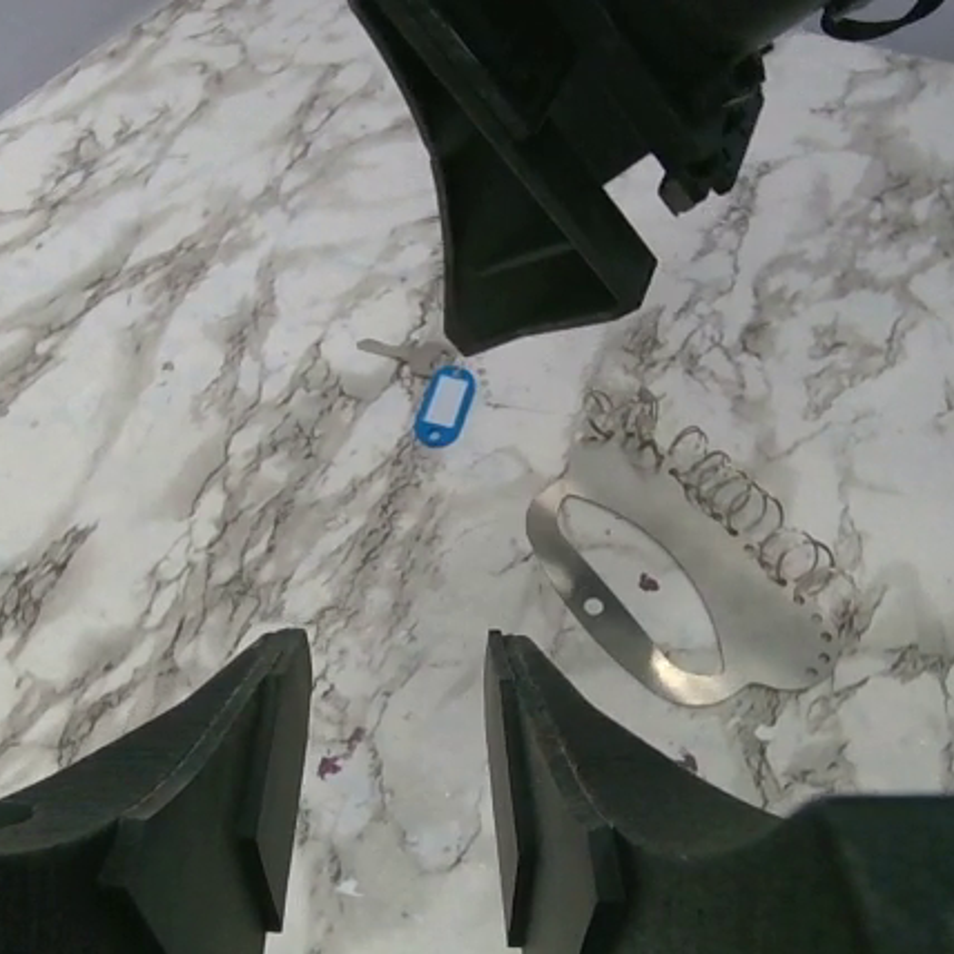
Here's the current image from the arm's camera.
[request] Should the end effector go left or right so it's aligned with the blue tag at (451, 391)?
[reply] Right
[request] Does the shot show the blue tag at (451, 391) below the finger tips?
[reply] No
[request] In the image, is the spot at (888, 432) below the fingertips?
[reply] No
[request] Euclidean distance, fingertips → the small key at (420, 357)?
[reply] 32.6 centimetres
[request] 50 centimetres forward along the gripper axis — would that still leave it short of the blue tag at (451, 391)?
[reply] No
